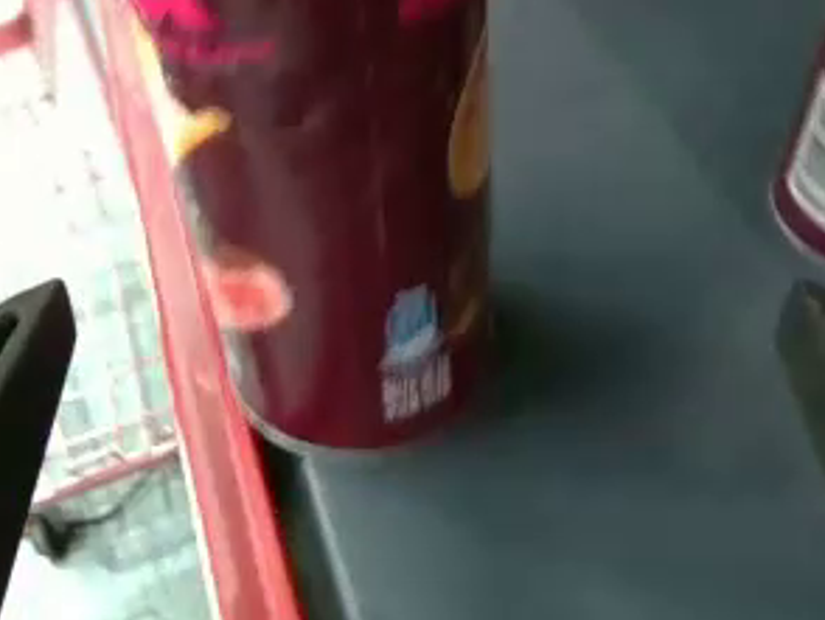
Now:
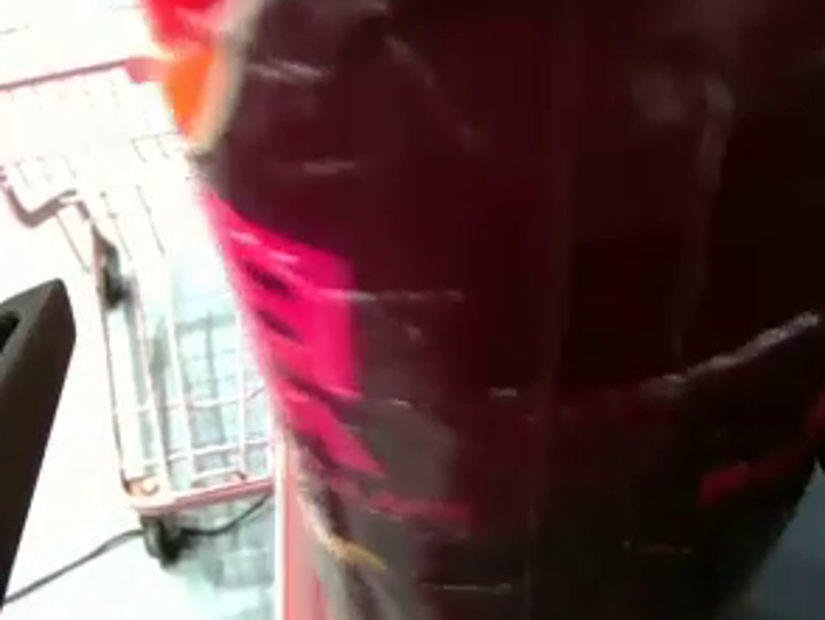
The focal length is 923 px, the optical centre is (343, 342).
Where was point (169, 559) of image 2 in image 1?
[59, 554]
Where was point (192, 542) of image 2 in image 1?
[79, 534]
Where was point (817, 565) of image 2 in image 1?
[564, 251]
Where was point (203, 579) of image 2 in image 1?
[96, 566]
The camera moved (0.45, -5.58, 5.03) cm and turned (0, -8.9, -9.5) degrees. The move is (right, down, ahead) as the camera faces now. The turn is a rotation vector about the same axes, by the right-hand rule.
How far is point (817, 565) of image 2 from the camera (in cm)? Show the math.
Match in image 1: (564, 251)
Lens distortion: small
Without the rotation = (564, 251) rotated by (0, 8.9, 9.5) degrees = (735, 298)
Parallax in y = 298 − 565 = -267 px
Pixels from centre = 298 − 342 = -44 px
Depth = (focal length × move down − pixels from centre × move ahead) ÷ parallax = (923 × (-5.58) − (-44) × 5.03) ÷ (-267) = (-5150.34 − (-221.32)) ÷ (-267) = -4929.02 ÷ (-267) = 18.5 cm
